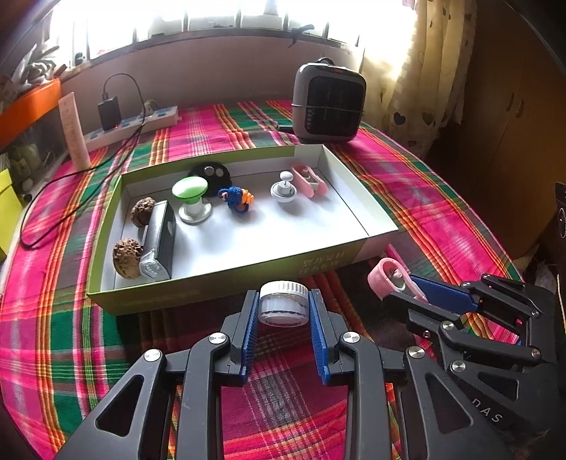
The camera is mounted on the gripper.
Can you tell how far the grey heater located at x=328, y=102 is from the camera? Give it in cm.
The camera is 27.7 centimeters from the grey heater located at x=328, y=102.
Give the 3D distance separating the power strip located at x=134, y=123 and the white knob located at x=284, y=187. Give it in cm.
Just about 36.7 centimeters.
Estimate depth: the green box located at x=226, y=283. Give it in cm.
13.2 centimeters, roughly.
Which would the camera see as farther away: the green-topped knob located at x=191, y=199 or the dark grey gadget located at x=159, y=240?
I'd go with the green-topped knob.
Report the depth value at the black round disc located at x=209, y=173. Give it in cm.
Estimated at 20.1 centimeters.
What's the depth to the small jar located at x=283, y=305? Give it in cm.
Around 10.4 centimeters.
